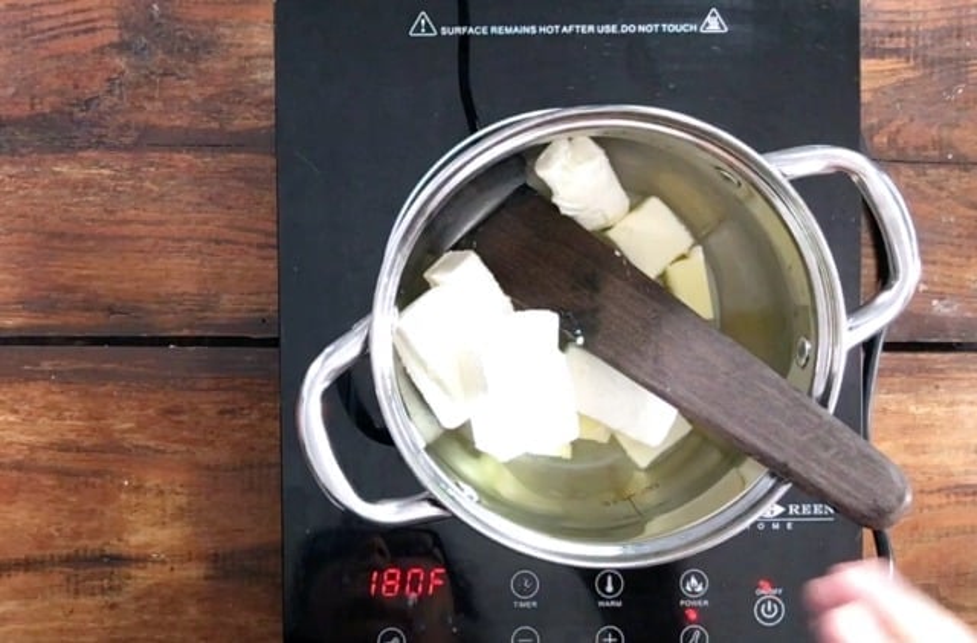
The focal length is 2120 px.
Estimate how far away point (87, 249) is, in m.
1.00
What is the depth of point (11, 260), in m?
1.00
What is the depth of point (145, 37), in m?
1.00
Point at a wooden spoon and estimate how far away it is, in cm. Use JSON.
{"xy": [683, 358], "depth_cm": 91.4}
